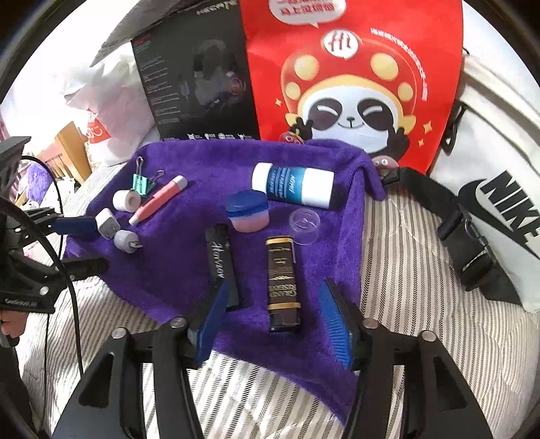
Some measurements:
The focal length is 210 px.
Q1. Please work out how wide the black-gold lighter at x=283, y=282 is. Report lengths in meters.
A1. About 0.021 m, judging by the image.

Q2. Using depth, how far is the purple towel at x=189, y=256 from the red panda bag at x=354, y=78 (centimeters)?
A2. It's about 23.6 cm.

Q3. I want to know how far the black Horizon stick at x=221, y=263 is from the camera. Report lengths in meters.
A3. Its depth is about 0.161 m.

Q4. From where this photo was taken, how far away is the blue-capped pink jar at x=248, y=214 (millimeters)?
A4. Roughly 169 mm from the viewpoint.

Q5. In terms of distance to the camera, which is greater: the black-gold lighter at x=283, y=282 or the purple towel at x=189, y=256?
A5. The purple towel is further away.

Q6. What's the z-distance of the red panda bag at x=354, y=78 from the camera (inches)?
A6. The camera is 6.0 in from the red panda bag at x=354, y=78.

